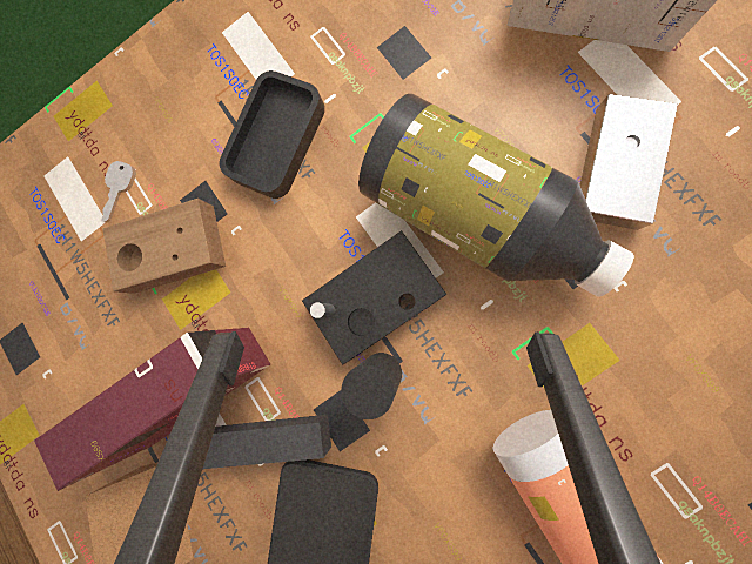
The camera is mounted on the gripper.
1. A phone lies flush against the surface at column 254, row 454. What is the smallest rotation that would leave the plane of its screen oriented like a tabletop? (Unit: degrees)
0°
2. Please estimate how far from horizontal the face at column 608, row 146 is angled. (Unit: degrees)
0°
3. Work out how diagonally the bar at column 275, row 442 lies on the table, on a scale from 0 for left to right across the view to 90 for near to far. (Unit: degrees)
8°
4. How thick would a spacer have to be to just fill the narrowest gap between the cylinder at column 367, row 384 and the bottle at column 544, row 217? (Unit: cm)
8.0 cm
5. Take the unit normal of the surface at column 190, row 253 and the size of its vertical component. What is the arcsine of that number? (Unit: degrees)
90°
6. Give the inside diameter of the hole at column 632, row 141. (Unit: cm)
0.9 cm
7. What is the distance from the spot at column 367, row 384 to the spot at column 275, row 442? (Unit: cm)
9.2 cm
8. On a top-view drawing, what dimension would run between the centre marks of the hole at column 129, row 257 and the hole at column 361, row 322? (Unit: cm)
17.9 cm
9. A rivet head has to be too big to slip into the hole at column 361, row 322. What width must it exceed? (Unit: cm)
1.9 cm
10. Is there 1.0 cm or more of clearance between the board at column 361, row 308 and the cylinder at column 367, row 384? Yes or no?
no
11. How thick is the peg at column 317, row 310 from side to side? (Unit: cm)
0.9 cm
